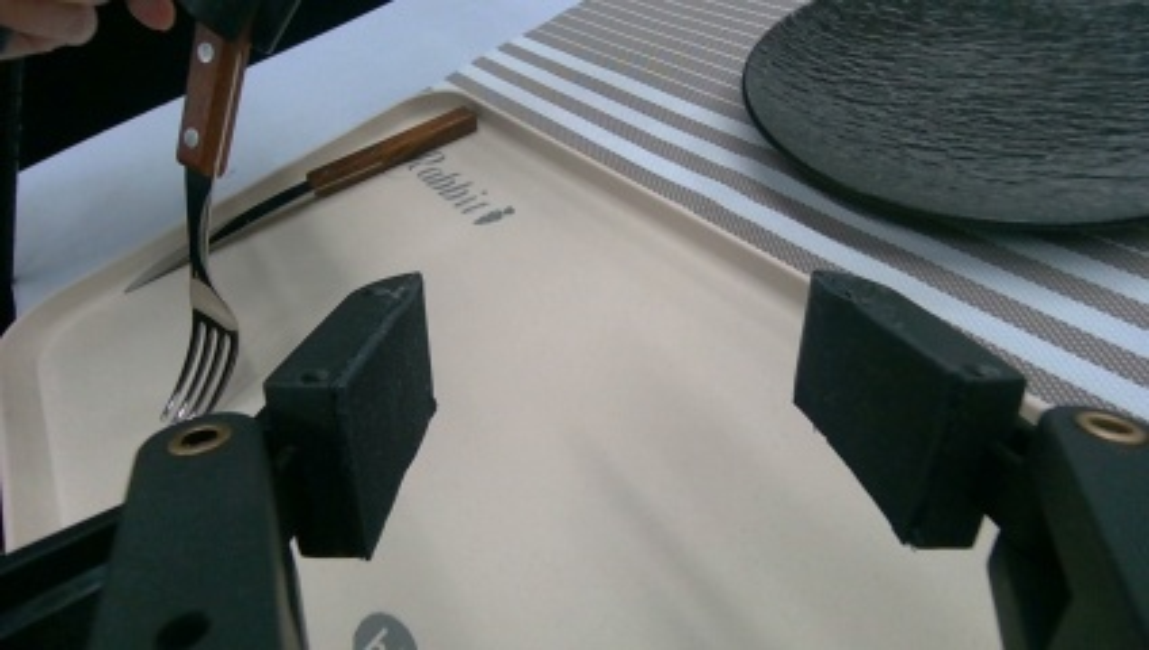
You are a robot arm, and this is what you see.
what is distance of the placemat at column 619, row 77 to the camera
14.0 in
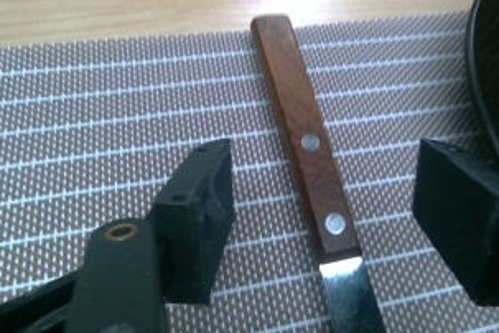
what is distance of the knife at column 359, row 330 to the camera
3.8 in
